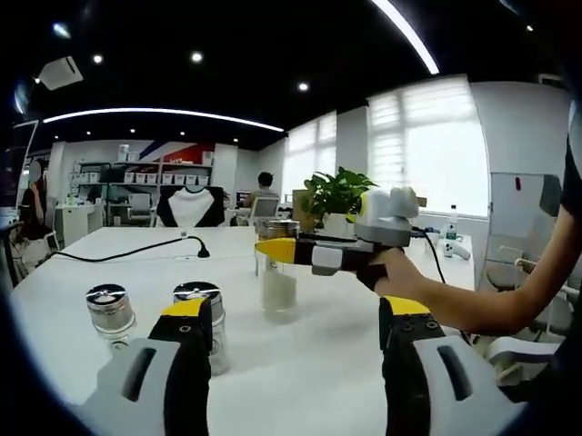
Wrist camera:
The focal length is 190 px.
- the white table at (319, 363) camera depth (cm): 16
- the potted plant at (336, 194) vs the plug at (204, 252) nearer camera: plug
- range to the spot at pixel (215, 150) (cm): 466
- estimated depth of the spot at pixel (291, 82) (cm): 262
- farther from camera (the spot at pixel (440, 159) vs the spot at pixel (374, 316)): spot at pixel (440, 159)
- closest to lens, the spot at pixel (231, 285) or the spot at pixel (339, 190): spot at pixel (231, 285)
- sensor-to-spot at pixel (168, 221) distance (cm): 100
